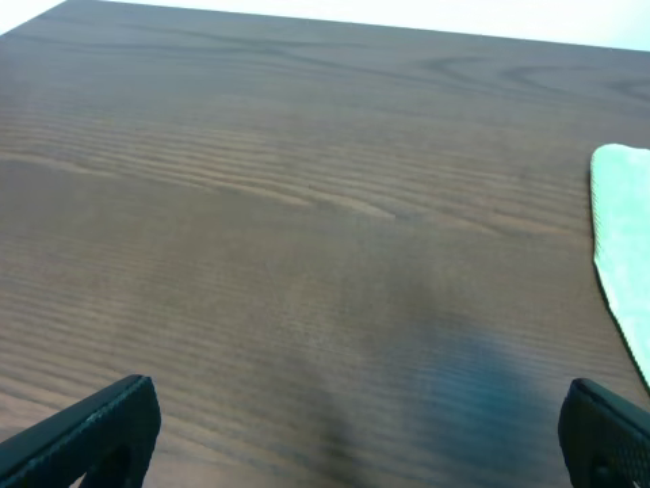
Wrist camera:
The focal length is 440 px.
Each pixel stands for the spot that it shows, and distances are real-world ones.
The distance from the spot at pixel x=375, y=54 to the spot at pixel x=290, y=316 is 14.0 inches.
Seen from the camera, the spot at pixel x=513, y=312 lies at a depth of 10.1 inches.
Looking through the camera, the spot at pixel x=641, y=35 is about 19.8 inches away.
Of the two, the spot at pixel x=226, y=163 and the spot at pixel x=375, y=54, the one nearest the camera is the spot at pixel x=226, y=163.
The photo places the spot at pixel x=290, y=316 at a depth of 10.3 inches.
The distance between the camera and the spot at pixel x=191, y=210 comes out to 12.9 inches.
